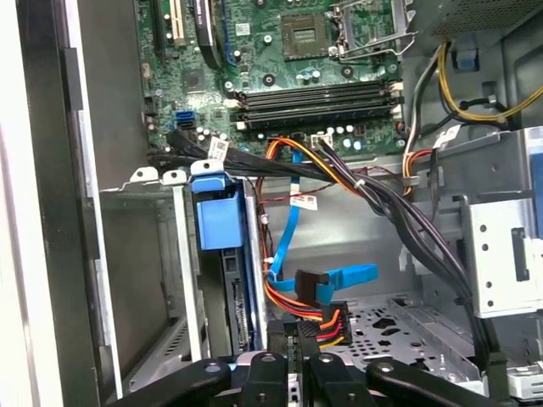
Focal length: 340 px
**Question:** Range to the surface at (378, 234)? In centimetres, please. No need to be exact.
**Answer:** 34 centimetres

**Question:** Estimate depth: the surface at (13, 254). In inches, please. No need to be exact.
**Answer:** 13 inches

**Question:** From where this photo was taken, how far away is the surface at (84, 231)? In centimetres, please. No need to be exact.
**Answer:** 17 centimetres

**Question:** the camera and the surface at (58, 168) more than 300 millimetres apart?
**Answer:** no

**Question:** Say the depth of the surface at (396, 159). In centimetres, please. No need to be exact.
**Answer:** 33 centimetres

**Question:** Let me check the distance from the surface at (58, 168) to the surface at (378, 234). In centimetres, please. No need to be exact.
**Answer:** 28 centimetres

